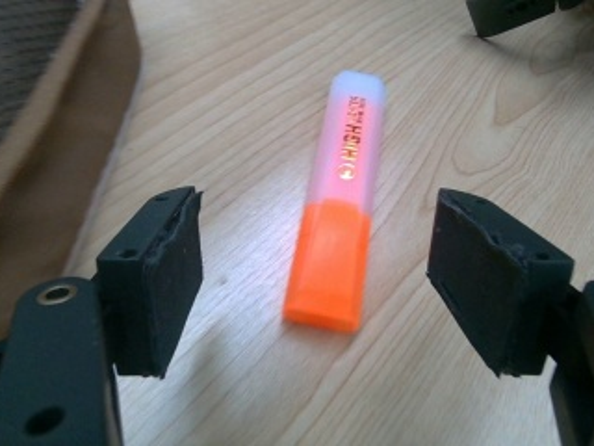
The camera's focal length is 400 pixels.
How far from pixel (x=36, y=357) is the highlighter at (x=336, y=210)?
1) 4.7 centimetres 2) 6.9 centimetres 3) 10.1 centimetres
3

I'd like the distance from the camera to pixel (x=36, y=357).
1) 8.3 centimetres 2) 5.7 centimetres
2

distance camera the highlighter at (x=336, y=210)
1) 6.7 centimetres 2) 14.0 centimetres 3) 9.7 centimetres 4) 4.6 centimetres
2

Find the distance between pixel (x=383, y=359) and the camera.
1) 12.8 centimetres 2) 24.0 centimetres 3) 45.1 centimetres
1

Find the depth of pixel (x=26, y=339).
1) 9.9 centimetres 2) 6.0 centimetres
2

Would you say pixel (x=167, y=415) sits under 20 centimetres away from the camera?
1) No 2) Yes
2

